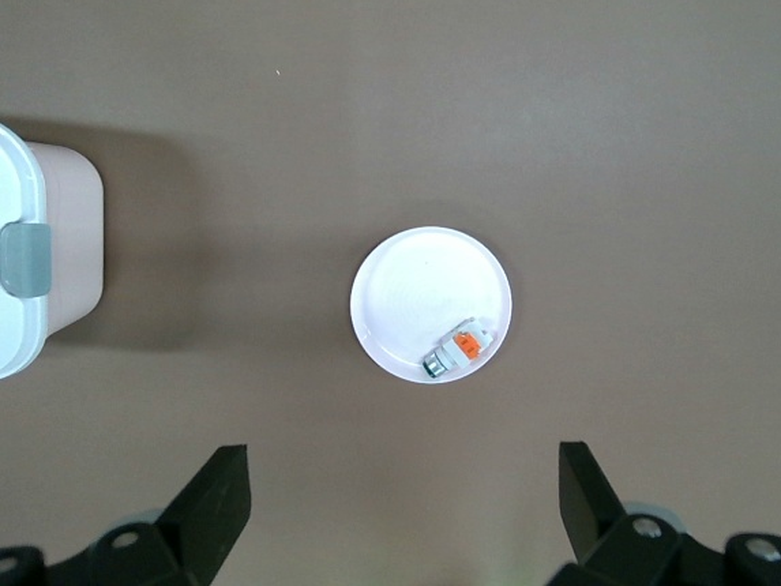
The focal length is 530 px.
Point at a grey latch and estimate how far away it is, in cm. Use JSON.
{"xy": [25, 241], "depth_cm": 43.8}
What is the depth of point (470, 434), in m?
0.649
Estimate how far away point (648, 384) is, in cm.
64.1
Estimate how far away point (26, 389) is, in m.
0.633
